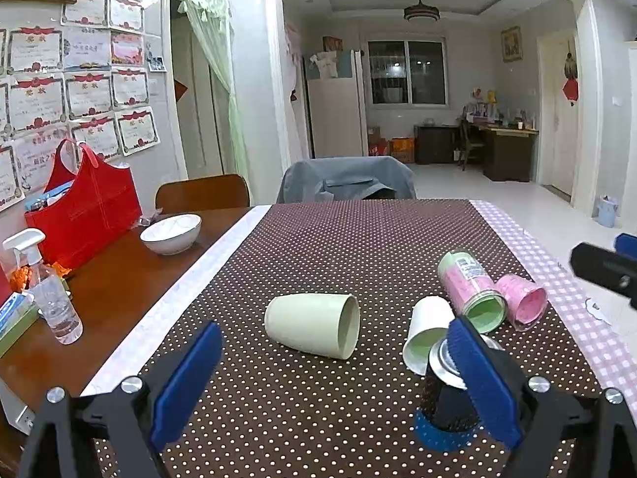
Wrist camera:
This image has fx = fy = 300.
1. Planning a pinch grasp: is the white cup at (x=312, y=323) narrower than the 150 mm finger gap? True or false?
True.
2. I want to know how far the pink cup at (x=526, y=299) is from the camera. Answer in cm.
Around 34.2 cm.
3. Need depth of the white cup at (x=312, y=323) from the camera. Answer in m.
Around 0.331 m.
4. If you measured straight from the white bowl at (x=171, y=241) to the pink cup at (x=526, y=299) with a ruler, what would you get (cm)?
Around 71.2 cm.
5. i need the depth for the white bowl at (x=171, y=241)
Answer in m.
Around 0.643 m.
